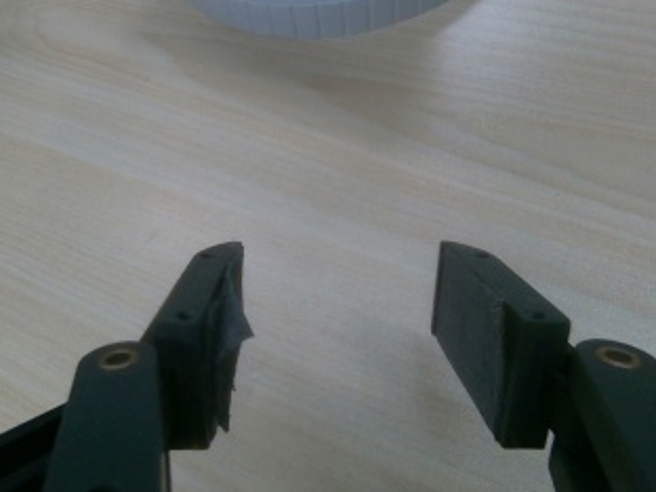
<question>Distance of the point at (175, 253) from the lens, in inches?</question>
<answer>6.2 in.</answer>
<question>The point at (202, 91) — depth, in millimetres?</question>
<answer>It's roughly 186 mm from the lens.</answer>
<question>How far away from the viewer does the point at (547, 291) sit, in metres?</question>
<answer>The depth is 0.139 m.</answer>
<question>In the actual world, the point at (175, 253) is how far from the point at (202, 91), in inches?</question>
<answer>Roughly 2.9 in in a straight line.</answer>
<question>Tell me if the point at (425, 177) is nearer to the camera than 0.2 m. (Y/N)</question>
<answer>Y</answer>
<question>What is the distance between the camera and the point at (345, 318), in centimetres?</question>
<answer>Close to 14.3 cm.</answer>
